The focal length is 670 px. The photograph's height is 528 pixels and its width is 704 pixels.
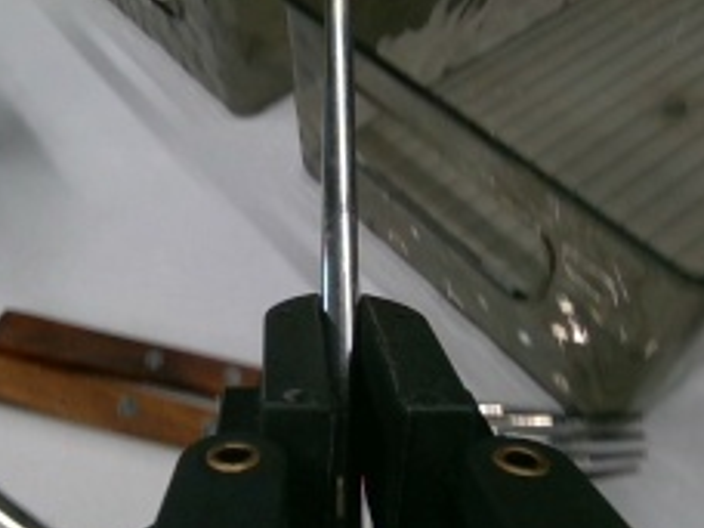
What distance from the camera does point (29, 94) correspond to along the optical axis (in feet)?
1.004

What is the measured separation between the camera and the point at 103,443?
199mm

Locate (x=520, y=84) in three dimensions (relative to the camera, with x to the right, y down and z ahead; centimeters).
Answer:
(6.8, -7.4, 29.2)

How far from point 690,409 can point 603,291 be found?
0.223 ft

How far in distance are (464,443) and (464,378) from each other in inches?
5.54

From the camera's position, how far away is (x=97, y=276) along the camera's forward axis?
23.9cm

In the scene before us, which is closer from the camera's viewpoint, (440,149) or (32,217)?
(440,149)

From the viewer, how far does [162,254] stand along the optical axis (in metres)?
0.245

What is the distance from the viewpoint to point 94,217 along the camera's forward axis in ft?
0.843

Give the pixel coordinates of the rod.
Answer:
(338,128)

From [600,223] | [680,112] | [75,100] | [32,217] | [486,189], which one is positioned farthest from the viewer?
[75,100]

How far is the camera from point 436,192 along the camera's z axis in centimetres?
19.8

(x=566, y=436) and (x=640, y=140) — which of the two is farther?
(x=640, y=140)

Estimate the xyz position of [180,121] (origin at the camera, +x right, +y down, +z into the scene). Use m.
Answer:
(-0.075, -0.062, 0.289)

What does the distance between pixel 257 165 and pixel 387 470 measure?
0.209m

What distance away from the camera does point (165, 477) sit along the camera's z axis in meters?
0.193

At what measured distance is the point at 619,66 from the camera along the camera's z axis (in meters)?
0.297

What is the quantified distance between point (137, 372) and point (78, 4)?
240mm
